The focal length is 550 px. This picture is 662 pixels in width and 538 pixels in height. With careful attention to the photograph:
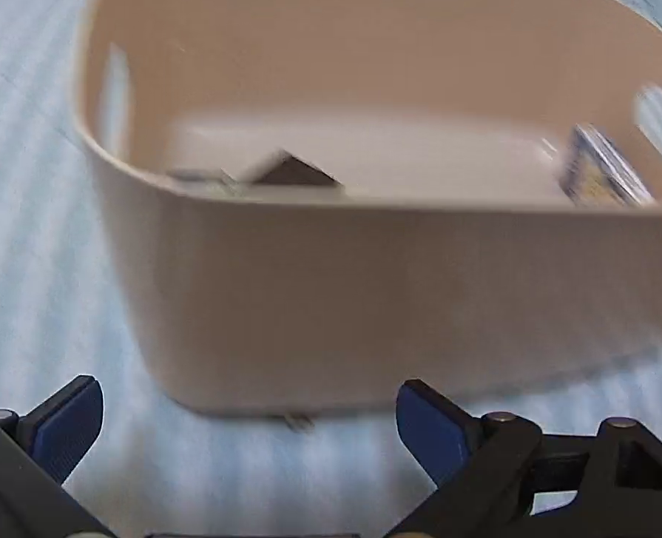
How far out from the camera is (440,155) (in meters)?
0.30

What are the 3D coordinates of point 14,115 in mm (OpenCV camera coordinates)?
(-178, -88, 267)

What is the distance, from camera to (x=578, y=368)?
0.22m

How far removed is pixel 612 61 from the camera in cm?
26.8

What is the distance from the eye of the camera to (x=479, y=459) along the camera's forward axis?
8.5 centimetres

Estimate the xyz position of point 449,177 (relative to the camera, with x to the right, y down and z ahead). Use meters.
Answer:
(0.064, -0.048, 0.289)

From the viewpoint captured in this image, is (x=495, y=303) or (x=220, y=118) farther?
(x=220, y=118)

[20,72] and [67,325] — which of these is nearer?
[67,325]

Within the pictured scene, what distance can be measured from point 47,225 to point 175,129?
8.3 centimetres

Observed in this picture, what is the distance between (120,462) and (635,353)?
0.801 ft

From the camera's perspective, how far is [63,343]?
0.663 ft

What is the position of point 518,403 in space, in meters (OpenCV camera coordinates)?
(0.082, 0.057, 0.223)

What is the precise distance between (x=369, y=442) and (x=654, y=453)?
0.14 meters

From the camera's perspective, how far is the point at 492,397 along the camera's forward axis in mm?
213

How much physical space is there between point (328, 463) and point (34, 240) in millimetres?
162

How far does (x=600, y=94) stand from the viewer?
0.926 ft

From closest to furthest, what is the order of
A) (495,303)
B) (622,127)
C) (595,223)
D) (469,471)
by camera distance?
(469,471), (595,223), (495,303), (622,127)

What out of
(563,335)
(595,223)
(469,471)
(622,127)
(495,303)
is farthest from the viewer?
(622,127)

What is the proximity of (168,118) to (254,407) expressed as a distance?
15.9 cm

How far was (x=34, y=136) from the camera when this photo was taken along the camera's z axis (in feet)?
0.86

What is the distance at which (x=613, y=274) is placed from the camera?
15.4 cm

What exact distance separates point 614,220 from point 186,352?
0.12 m

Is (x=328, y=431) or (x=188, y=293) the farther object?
(x=328, y=431)
